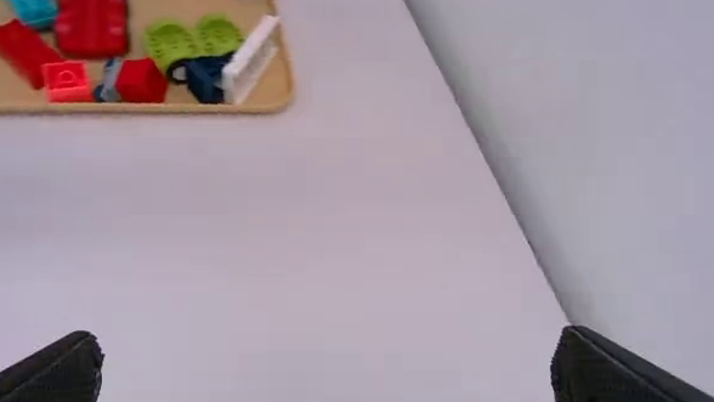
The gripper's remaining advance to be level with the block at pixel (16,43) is 34.1 centimetres.
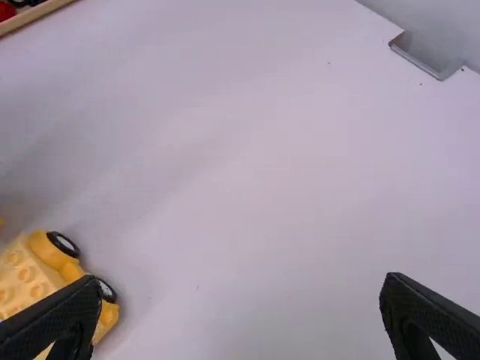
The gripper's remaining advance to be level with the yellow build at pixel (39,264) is 7.7 centimetres.
